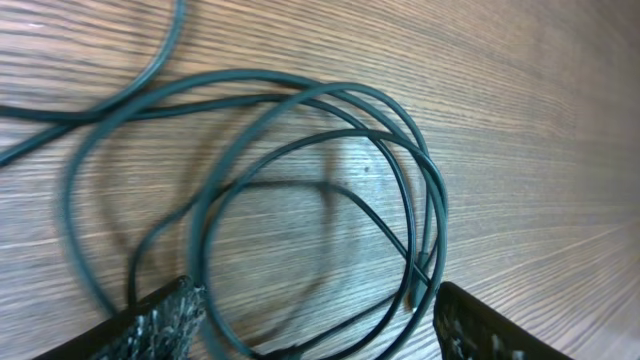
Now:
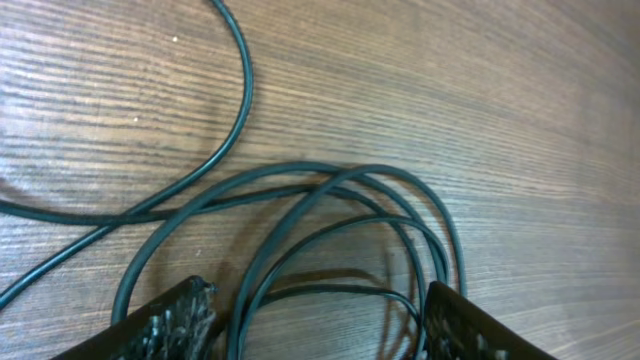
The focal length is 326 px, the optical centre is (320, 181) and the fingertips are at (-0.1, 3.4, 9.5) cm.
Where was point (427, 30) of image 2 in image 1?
out of view
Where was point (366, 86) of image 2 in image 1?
[312, 3]
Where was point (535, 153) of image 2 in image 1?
[489, 85]
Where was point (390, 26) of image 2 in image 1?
out of view
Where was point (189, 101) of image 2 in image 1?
[104, 8]
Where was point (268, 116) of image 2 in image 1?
[202, 31]
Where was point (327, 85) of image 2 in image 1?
[269, 1]
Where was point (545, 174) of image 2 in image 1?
[498, 107]
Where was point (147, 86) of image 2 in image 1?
out of view
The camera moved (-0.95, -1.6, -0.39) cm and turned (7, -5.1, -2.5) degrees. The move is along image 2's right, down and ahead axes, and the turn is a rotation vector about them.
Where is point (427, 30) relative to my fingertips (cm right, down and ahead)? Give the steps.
In image 1: out of view, so can't triangulate
Depth ≈ 18.7 cm
Right of the camera = (x − centre x) × depth / focal length = (427 − 320) × 18.7 / 326 = 6.1 cm
Down from the camera = (y − centre y) × depth / focal length = (30 − 181) × 18.7 / 326 = -8.7 cm
Offset = (right, down, depth) − fingertips = (6.1, -8.7, 18.7) − (-0.1, 3.4, 9.5) = (6.2, -12.1, 9.2) cm
Between the fingers? no
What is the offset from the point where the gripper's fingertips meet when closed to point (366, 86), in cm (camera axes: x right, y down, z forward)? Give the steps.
In image 1: (312, 3)
Lens distortion: small
Without the rotation = (312, 3) rotated by (-7, 5.1, 2.5) degrees = (347, 52)
Disparity in y = 52 − 86 = -34 px
Pixels from centre = 52 − 181 = -129 px
Depth = (focal length × move down − pixels from centre × move ahead) / disparity = (326 × (-1.6) − (-129) × (-0.39)) / (-34) = (-521.6 − 50.31) / (-34) = -571.91 / (-34) = 16.8 cm
Right of the camera = (x − centre x) × depth / focal length = (366 − 320) × 16.8 / 326 = 2.4 cm
Down from the camera = (y − centre y) × depth / focal length = (86 − 181) × 16.8 / 326 = -4.9 cm
Offset = (right, down, depth) − fingertips = (2.4, -4.9, 16.8) − (-0.1, 3.4, 9.5) = (2.5, -8.3, 7.3) cm
Between the fingers? no
